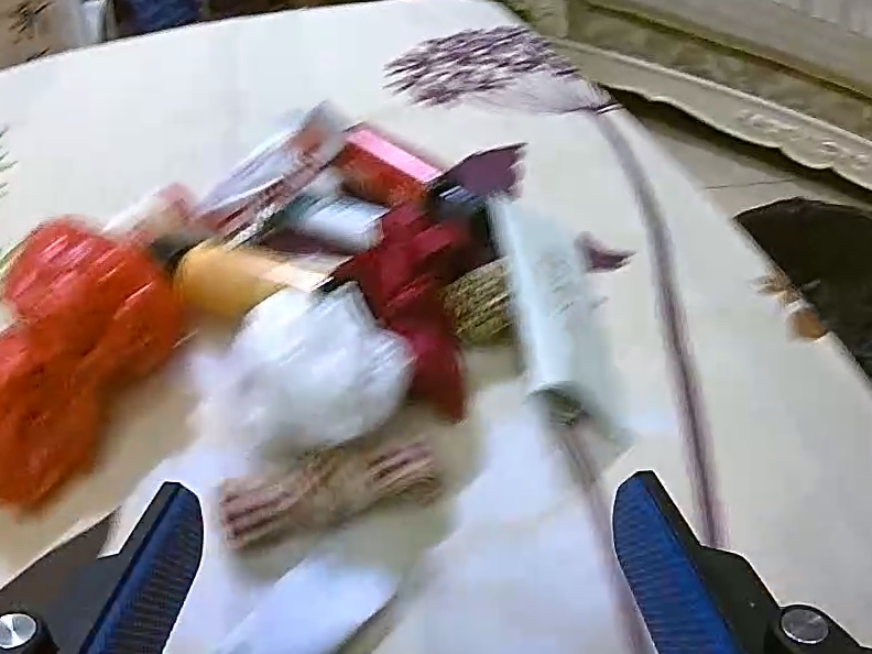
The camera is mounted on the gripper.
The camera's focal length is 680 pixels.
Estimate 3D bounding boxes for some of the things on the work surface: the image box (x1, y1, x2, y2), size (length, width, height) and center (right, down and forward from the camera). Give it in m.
- white plastic bag: [229, 285, 412, 454], [0.041, 0.027, 0.043], [-0.027, 0.019, 0.157] m

